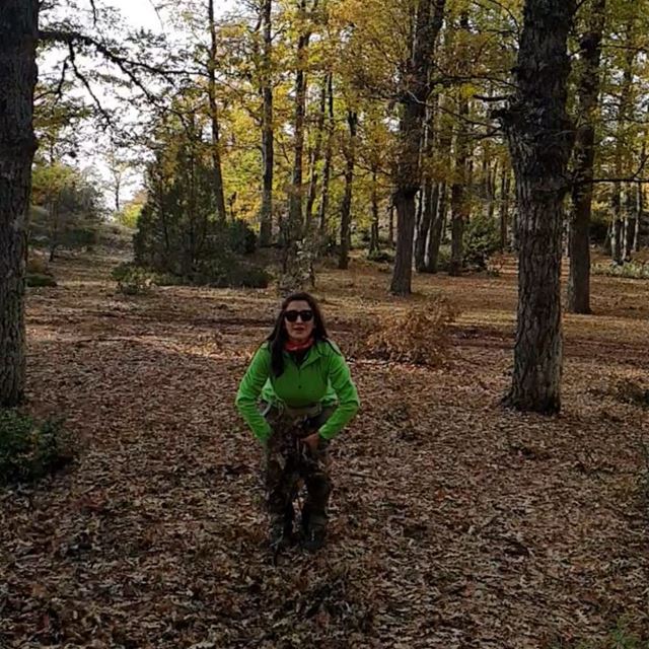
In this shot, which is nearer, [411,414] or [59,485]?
[59,485]

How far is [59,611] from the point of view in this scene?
331 cm

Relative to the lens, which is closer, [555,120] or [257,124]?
[555,120]

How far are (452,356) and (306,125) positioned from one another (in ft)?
46.8

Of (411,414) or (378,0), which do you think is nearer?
(411,414)

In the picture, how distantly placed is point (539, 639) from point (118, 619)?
1895 millimetres

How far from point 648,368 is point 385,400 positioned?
4306mm

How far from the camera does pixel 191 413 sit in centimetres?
672

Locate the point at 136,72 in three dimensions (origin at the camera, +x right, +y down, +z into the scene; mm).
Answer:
(-2110, -2826, 8273)

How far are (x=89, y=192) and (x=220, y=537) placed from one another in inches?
1095

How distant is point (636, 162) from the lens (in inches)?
584

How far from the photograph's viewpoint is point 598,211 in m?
39.2

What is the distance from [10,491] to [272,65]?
1297 cm

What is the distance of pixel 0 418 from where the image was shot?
5152 millimetres

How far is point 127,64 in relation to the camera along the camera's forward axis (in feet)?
26.5

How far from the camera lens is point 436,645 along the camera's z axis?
10.6ft

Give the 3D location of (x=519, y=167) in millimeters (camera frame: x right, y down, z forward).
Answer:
(1807, -1450, 6828)

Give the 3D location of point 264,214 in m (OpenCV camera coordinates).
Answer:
(-1.67, -3.04, 20.36)

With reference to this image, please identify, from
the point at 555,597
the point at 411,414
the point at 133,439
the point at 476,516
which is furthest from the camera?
the point at 411,414

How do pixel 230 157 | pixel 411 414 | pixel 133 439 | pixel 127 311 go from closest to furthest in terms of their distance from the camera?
1. pixel 133 439
2. pixel 411 414
3. pixel 127 311
4. pixel 230 157

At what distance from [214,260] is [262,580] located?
15.5 m

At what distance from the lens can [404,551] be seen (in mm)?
4160

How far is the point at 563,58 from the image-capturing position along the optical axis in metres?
6.66
